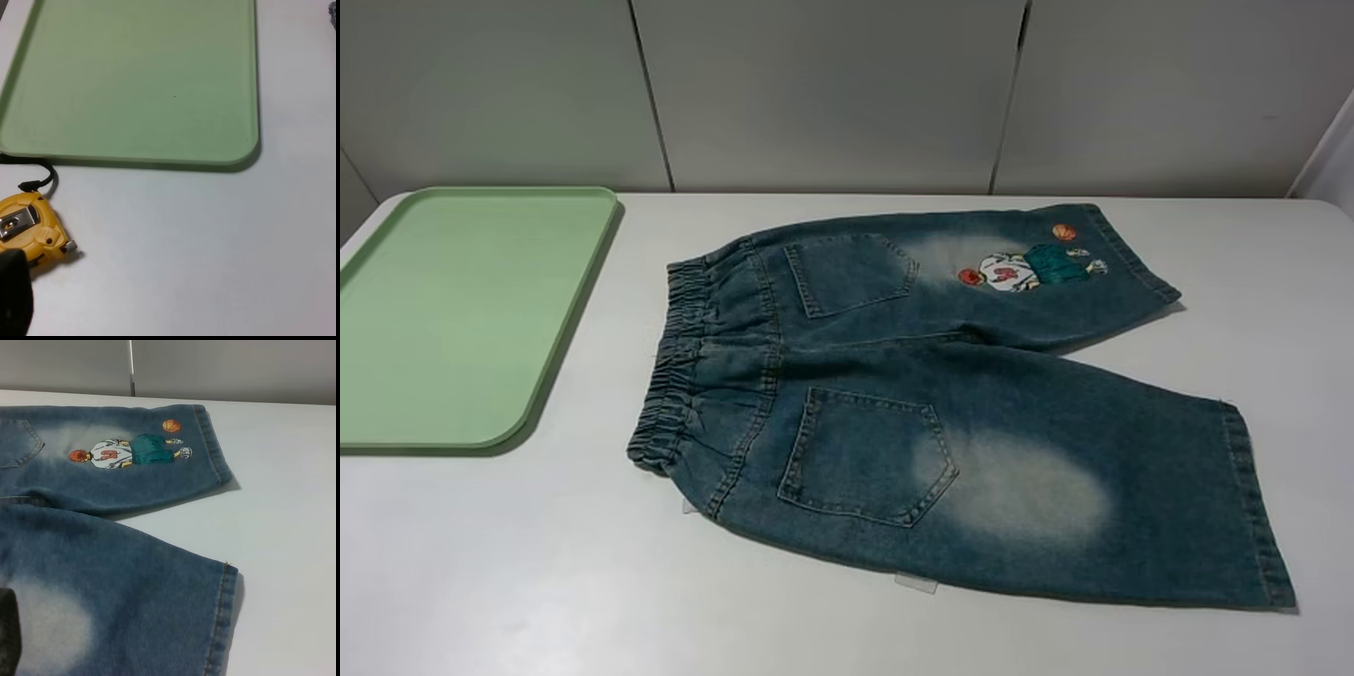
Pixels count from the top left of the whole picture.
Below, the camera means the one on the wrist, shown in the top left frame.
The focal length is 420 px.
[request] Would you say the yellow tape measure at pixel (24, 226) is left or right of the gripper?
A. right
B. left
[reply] B
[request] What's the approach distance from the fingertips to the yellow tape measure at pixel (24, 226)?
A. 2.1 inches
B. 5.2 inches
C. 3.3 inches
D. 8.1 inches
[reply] D
